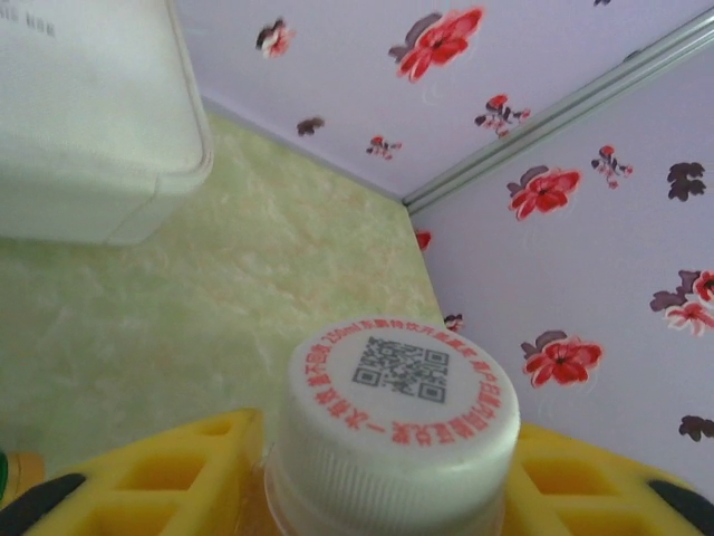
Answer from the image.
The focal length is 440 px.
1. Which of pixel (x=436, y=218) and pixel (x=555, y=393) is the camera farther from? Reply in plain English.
Seen from the camera, of pixel (x=436, y=218) and pixel (x=555, y=393) the further one is pixel (x=436, y=218).
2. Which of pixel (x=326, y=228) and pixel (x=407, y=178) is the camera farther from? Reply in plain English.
Seen from the camera, of pixel (x=326, y=228) and pixel (x=407, y=178) the further one is pixel (x=407, y=178).
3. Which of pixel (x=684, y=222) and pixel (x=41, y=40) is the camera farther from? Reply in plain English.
Seen from the camera, of pixel (x=684, y=222) and pixel (x=41, y=40) the further one is pixel (x=684, y=222).
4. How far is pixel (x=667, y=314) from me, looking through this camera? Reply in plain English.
The camera sees pixel (x=667, y=314) at a depth of 60.1 cm.
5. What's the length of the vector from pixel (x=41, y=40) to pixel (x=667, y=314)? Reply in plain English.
From pixel (x=41, y=40) to pixel (x=667, y=314) it is 73.1 cm.
